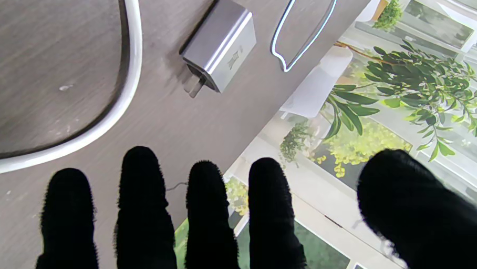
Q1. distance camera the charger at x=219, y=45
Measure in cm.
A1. 20.5

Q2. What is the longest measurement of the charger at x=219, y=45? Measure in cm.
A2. 8.2

